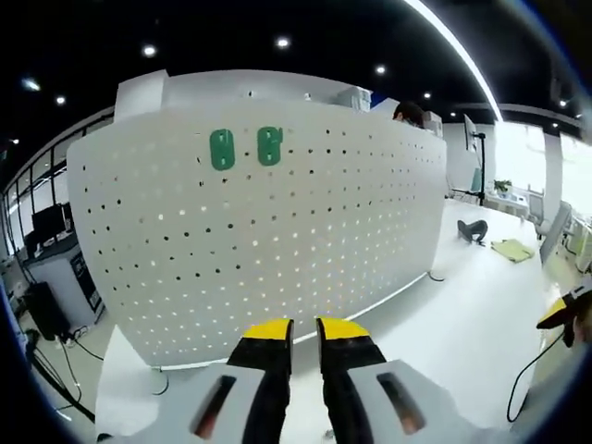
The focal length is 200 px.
Input: Ranking the green plates at 222,150 and the pegboard at 306,232 by distance from the camera, which comes out farther?
Output: pegboard
Input: Ranking pixel 261,278 and pixel 305,339 by distance from the camera, which comes out farther?
Output: pixel 305,339
Input: Ranking pixel 144,177 and pixel 369,331 by distance from the camera, which comes out farther?
Output: pixel 369,331
